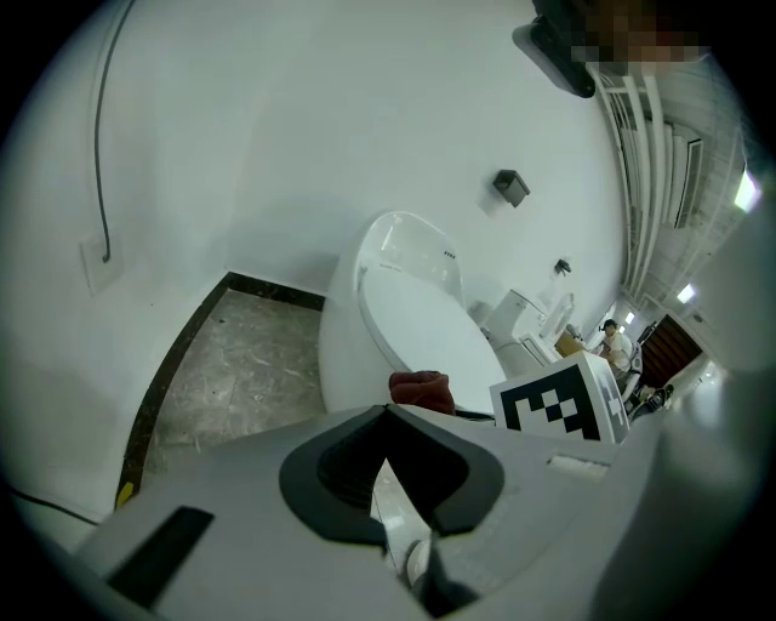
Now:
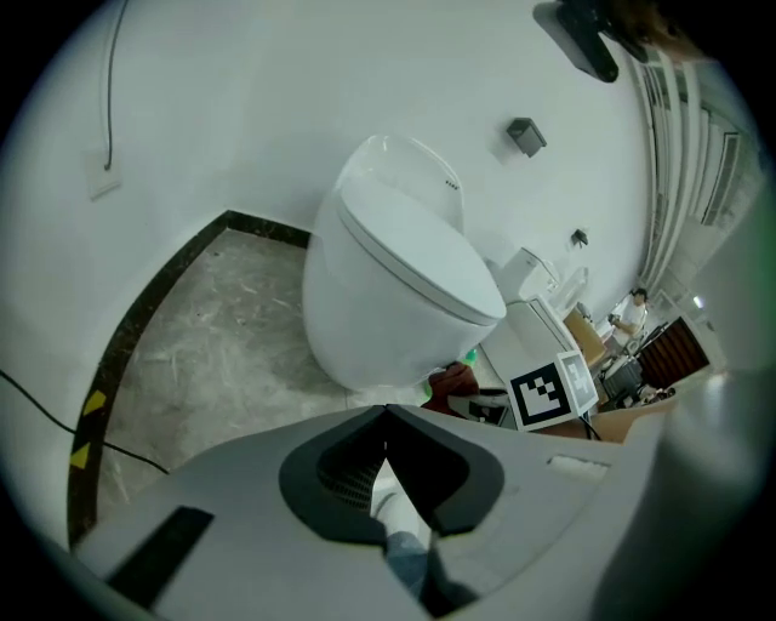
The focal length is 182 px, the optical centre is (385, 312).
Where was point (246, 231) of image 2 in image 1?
[248, 292]
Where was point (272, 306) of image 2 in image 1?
[285, 377]
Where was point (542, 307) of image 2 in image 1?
[535, 346]
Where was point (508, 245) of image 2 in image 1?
[498, 286]
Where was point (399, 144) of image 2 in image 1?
[403, 222]
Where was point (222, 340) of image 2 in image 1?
[243, 419]
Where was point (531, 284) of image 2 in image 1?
[522, 324]
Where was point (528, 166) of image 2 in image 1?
[513, 214]
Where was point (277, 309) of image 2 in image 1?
[290, 381]
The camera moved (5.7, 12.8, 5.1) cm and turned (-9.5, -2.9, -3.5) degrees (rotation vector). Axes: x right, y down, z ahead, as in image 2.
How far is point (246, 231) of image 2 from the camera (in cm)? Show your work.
Match in image 1: (248, 292)
Lens distortion: too large to triangulate
Depth ≈ 71.9 cm
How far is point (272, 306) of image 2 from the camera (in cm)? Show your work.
Match in image 1: (285, 377)
Lens distortion: too large to triangulate
Depth ≈ 55.6 cm
